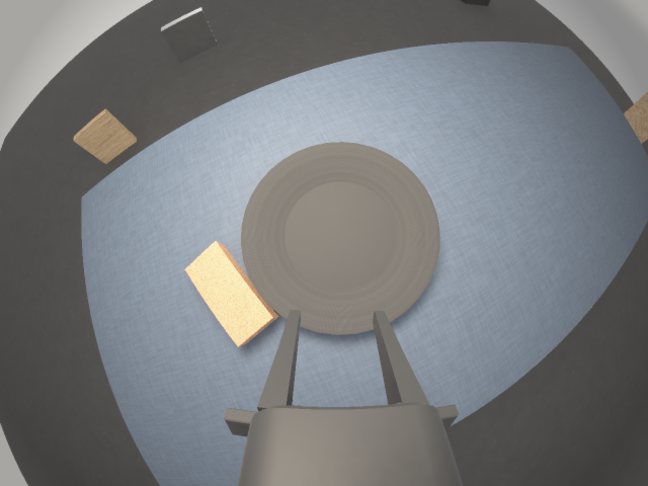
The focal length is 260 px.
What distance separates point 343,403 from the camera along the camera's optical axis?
0.294m

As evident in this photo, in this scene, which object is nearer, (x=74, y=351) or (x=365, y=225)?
(x=365, y=225)

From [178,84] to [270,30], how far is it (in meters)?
0.727

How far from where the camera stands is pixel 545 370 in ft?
2.576

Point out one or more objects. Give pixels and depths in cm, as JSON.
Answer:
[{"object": "box", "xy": [230, 294], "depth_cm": 30.5}, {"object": "plate", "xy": [340, 237], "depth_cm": 34.1}]

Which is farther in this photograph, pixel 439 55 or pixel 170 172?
pixel 439 55

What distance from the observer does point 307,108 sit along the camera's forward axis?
1.313 feet

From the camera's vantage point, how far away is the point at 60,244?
3.558 ft

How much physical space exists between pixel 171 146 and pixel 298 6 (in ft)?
6.453

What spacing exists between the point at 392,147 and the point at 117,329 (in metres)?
0.548

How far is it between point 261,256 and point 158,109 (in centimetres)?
156.6

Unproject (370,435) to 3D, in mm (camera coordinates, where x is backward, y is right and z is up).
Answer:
(-58, 13, -54)

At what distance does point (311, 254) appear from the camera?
0.338 meters

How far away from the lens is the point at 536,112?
1.262 ft

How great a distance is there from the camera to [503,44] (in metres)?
0.446

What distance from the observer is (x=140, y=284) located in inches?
13.64

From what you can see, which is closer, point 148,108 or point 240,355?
point 240,355

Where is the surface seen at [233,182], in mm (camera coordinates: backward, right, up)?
(-375, -139, 92)
